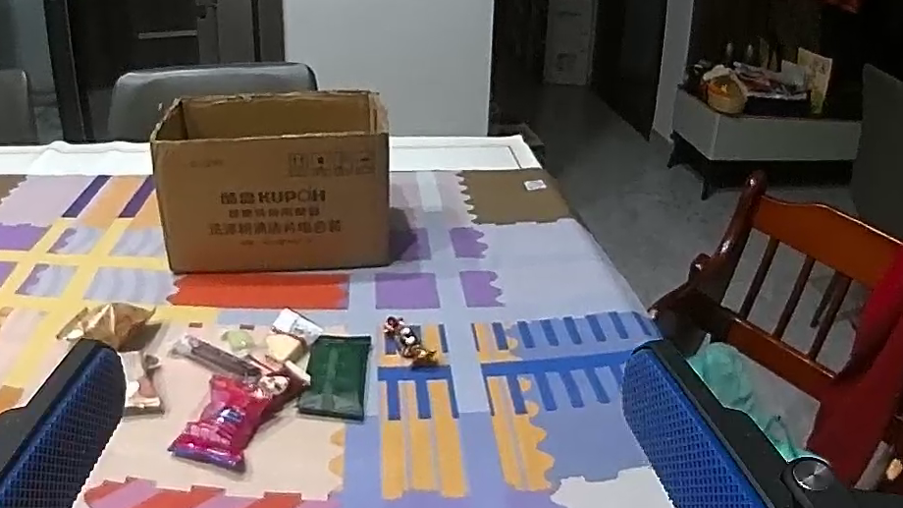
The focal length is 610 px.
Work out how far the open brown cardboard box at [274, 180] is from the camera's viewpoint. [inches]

23.0

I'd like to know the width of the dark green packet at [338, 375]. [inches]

2.0

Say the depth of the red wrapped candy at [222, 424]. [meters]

0.402

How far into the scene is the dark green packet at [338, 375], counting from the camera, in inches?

18.7

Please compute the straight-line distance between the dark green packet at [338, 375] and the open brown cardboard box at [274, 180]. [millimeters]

203

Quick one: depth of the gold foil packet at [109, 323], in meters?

0.493

